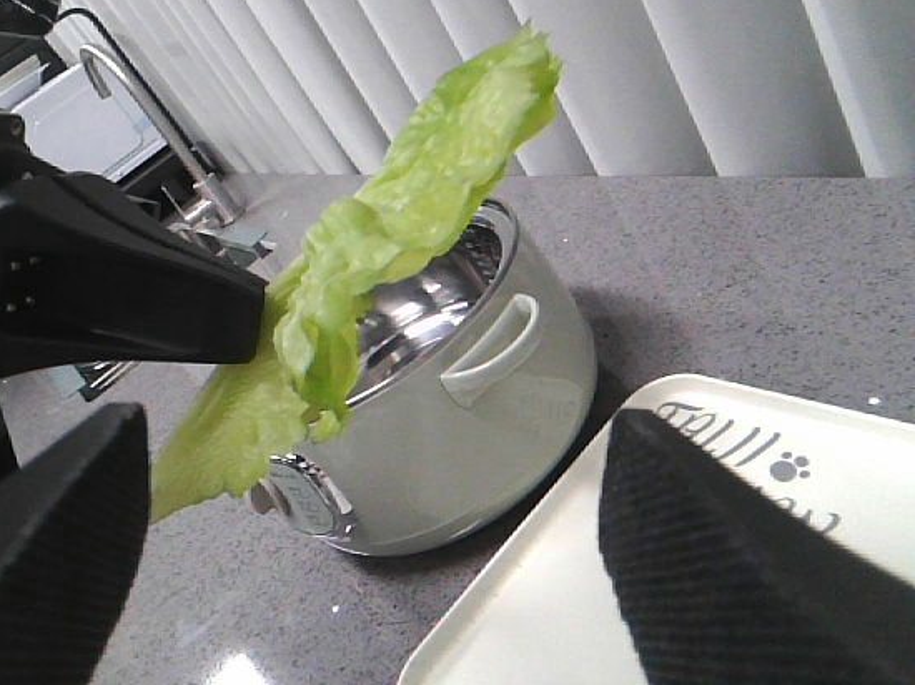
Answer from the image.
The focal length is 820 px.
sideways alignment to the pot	Right 0.051 m.
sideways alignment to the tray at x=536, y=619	Right 0.082 m.
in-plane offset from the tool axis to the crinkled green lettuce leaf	Left 0.000 m, then up 0.014 m.
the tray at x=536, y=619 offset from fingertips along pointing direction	0.233 m.
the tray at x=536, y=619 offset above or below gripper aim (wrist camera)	Down 0.261 m.
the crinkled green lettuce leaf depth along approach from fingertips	0.059 m.
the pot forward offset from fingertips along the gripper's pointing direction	0.293 m.
